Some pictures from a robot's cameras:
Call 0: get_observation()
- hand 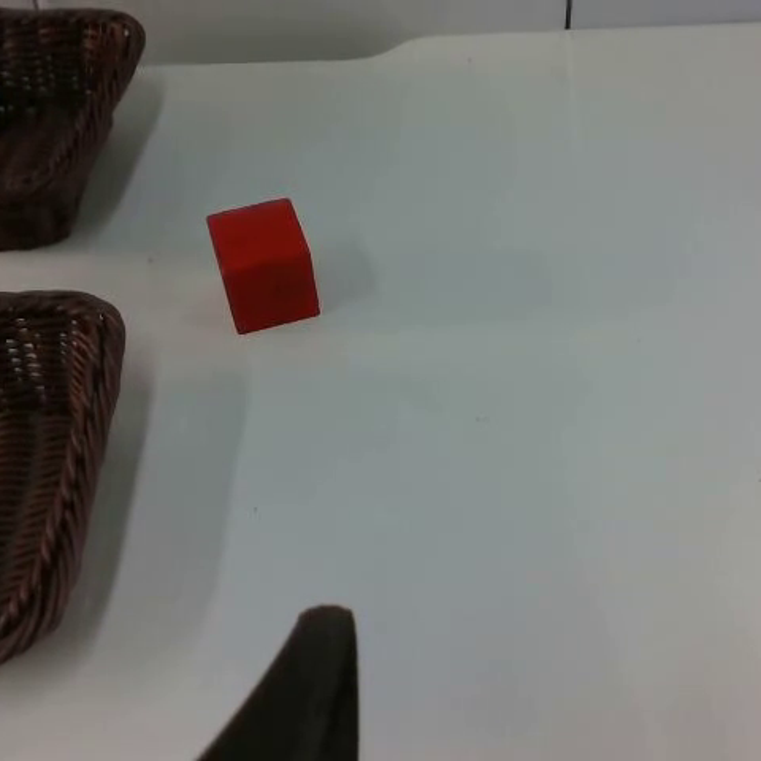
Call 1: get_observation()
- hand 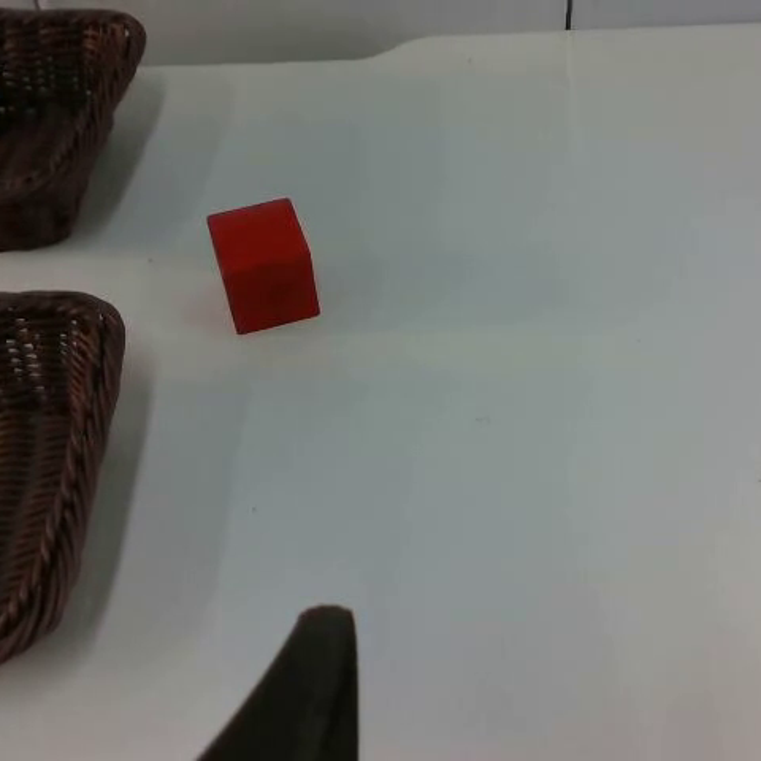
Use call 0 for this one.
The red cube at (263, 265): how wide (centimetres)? roughly 4.9 cm
